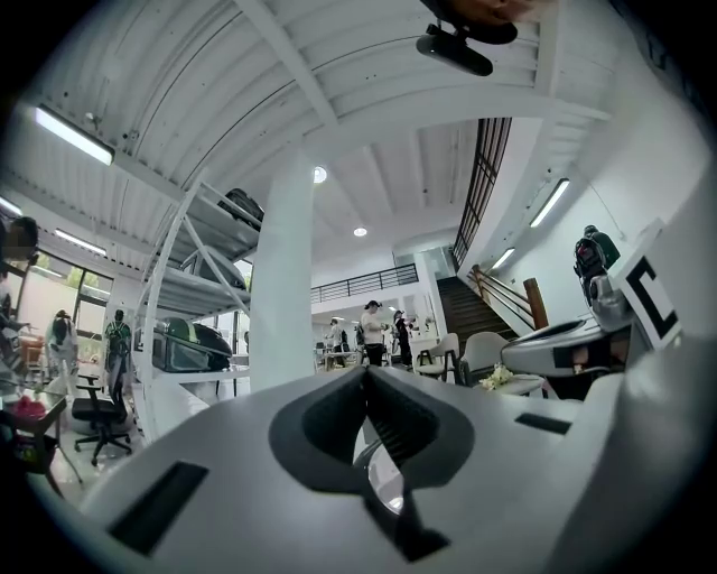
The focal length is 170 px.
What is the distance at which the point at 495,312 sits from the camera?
10.356ft

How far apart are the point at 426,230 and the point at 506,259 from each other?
330.1 centimetres

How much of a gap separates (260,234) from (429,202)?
722.0cm

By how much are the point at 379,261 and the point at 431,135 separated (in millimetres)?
4879

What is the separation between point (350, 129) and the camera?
1.08 meters

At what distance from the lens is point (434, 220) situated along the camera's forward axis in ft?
21.13

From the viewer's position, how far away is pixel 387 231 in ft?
22.99

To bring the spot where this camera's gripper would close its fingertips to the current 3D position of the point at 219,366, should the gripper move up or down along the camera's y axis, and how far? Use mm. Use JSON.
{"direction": "down", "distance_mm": 345}

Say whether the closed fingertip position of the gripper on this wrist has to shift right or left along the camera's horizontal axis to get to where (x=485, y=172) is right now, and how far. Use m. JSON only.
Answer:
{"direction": "right", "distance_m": 2.228}

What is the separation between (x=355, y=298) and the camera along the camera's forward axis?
6836 millimetres

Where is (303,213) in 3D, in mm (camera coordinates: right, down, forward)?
(-394, -472, 1034)

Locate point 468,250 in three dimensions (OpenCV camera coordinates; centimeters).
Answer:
(285.1, -93.2, 409.0)

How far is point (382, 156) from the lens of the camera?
443.9 cm

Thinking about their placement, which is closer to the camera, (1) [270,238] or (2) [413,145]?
(1) [270,238]

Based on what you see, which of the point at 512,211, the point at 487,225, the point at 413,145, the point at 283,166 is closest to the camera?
the point at 283,166

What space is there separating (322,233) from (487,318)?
6.44 m

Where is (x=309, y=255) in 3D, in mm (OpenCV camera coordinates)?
(-327, -186, 1008)

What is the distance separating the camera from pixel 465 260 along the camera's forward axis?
4.55 m

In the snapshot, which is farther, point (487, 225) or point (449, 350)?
point (487, 225)

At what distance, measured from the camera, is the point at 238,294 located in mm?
756

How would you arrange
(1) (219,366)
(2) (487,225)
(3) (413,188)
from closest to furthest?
(1) (219,366) → (2) (487,225) → (3) (413,188)

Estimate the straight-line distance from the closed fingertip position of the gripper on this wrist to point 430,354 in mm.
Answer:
2261

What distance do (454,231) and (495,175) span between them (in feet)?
14.81

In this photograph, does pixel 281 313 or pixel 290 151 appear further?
pixel 290 151

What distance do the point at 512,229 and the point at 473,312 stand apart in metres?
2.03

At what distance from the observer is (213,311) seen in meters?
1.10

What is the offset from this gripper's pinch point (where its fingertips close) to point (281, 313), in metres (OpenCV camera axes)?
(-0.376, 0.075, 0.610)
